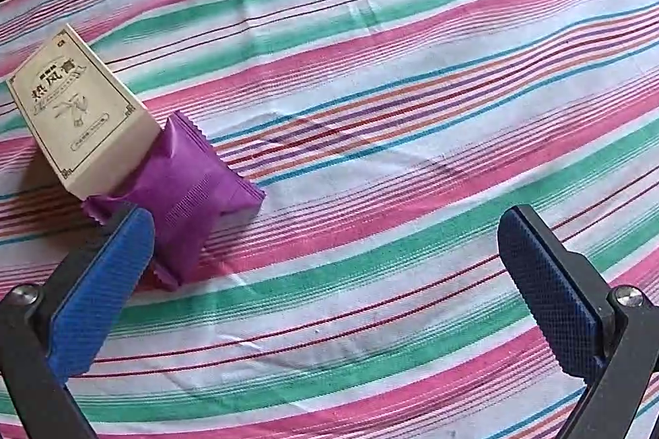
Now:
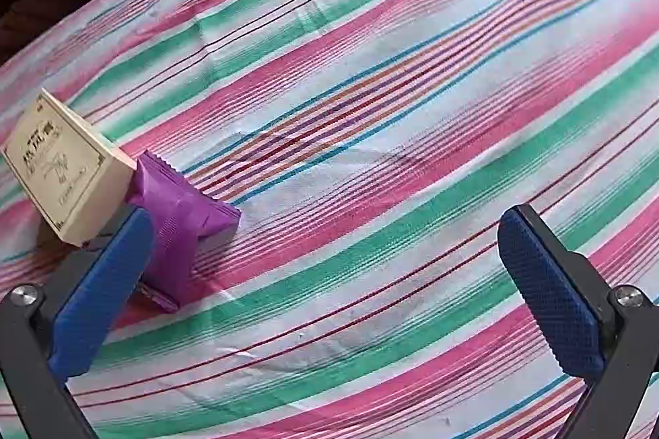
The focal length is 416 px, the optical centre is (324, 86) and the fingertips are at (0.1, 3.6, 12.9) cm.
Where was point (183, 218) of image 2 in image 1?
[209, 189]
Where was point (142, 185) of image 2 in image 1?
[170, 147]
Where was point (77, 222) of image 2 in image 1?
[88, 172]
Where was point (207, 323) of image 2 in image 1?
[210, 306]
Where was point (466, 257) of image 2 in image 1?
[492, 273]
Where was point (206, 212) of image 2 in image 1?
[232, 188]
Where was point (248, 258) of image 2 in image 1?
[267, 243]
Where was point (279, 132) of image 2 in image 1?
[317, 119]
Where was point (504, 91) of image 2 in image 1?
[542, 122]
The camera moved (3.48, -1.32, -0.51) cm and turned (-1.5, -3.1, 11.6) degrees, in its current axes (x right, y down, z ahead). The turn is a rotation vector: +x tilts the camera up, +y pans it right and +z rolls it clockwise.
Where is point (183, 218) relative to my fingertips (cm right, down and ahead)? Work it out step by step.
In image 1: (209, 189)
Lens distortion: too large to triangulate
Depth by eye ≈ 17.6 cm
Right of the camera ≈ -6.5 cm
Down from the camera ≈ 6.0 cm
Offset = (right, down, depth) - fingertips = (-6.5, 6.0, 17.6) - (0.1, 3.6, 12.9) = (-6.6, 2.4, 4.7) cm
Between the fingers? no
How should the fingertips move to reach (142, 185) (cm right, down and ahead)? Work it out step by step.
In image 1: (170, 147)
Lens distortion: too large to triangulate
Depth by eye ≈ 17.7 cm
Right of the camera ≈ -8.5 cm
Down from the camera ≈ 4.6 cm
Offset = (right, down, depth) - fingertips = (-8.5, 4.6, 17.7) - (0.1, 3.6, 12.9) = (-8.6, 1.0, 4.8) cm
Between the fingers? no
